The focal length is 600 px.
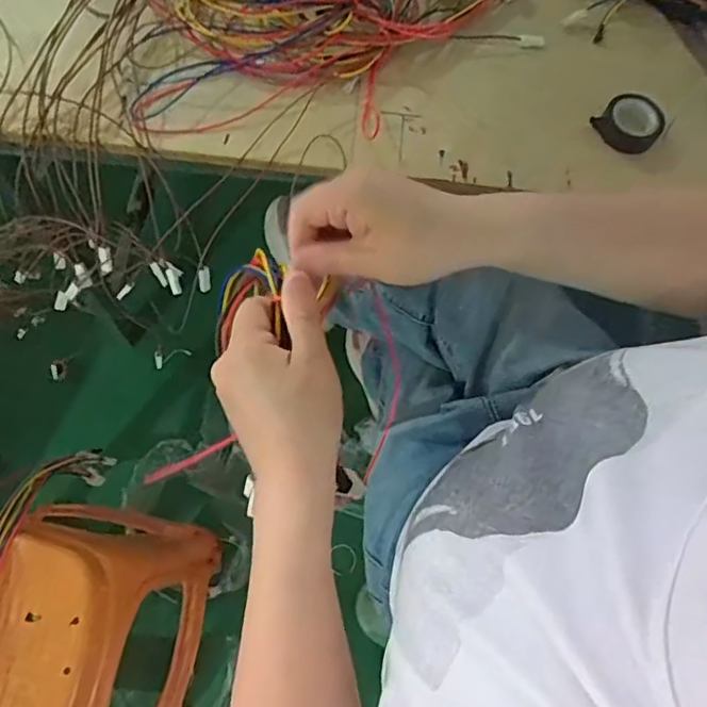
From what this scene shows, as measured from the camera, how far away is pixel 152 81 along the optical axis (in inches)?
22.00

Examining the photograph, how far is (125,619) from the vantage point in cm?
70.5

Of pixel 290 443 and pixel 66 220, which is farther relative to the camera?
pixel 66 220

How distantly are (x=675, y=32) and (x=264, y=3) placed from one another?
439mm

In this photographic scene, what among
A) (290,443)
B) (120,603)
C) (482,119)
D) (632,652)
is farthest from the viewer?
(120,603)

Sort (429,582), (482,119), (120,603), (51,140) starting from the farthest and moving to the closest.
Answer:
(120,603) > (482,119) > (51,140) > (429,582)

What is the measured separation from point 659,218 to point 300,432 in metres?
0.251

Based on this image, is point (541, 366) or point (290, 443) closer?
point (290, 443)

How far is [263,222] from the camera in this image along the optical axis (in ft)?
3.471

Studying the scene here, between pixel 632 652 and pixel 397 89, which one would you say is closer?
pixel 632 652

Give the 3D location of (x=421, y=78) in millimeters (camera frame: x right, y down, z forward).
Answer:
(67, -272, 592)

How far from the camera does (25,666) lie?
61.3 cm

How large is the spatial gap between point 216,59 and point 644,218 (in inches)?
16.72

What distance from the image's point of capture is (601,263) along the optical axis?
35.9 cm

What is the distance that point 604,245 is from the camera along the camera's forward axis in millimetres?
353

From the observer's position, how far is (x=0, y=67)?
0.553 metres

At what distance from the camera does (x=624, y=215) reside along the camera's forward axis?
1.198 ft

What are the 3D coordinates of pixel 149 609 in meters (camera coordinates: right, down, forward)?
(-0.341, 0.429, 1.003)

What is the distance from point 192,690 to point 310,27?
994 mm

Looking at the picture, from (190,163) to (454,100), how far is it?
0.266m

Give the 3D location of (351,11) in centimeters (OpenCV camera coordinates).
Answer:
(-0.2, -33.5, 58.6)

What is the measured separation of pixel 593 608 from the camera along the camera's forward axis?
0.212 meters
